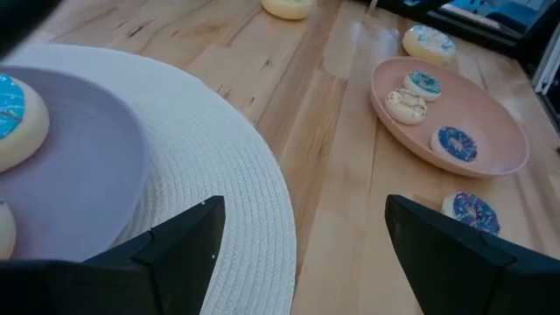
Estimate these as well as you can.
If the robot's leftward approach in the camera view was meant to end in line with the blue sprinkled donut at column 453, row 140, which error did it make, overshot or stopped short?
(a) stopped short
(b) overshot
(b) overshot
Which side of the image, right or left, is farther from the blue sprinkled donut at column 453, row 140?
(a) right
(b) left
(b) left
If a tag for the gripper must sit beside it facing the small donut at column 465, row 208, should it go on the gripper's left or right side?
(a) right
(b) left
(a) right
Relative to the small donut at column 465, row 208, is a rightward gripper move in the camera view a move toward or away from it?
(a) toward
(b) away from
(a) toward
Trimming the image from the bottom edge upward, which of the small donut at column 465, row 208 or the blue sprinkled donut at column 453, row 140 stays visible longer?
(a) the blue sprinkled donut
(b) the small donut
(a) the blue sprinkled donut
